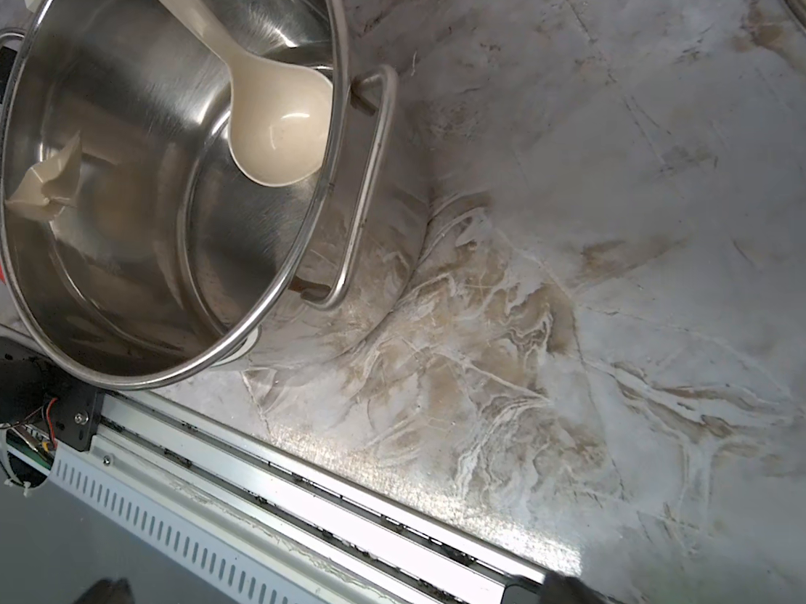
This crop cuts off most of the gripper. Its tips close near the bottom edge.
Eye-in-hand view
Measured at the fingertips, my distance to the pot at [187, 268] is 0.39 m.
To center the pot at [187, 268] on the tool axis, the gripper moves 0.14 m left and 0.07 m down.
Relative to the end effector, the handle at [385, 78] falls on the right.
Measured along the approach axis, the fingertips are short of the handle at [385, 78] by 0.15 m.
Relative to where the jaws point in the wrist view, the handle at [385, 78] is 0.08 m up.
